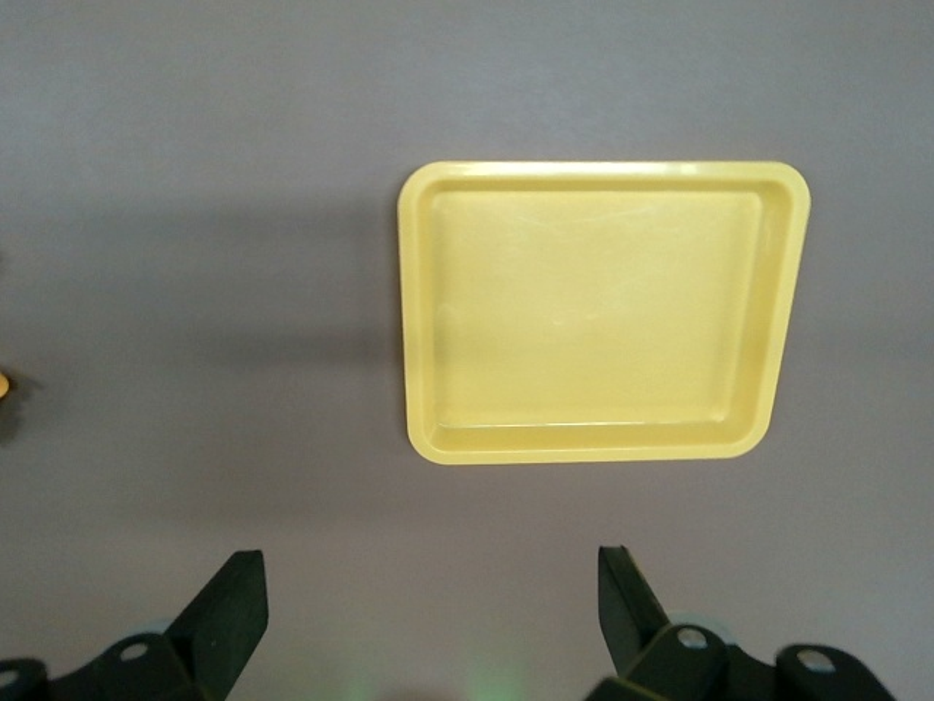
- Measure the gap from the fingertips to the shallow yellow plastic tray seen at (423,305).
A. 331 mm
B. 196 mm
- A.
